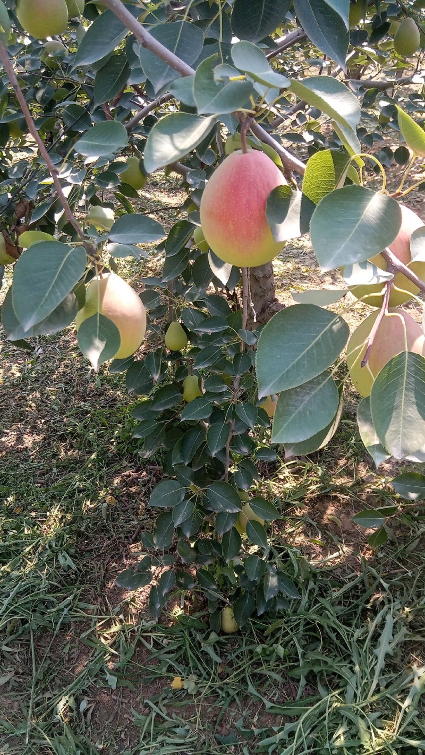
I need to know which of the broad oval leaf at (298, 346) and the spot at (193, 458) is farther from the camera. That's the spot at (193, 458).
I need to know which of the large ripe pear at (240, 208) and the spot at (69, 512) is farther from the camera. That's the spot at (69, 512).
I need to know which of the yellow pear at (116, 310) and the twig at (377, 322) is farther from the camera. That's the yellow pear.
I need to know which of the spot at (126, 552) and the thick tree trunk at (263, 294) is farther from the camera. That's the thick tree trunk at (263, 294).
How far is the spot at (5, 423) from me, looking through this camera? It's 218.6 cm away.
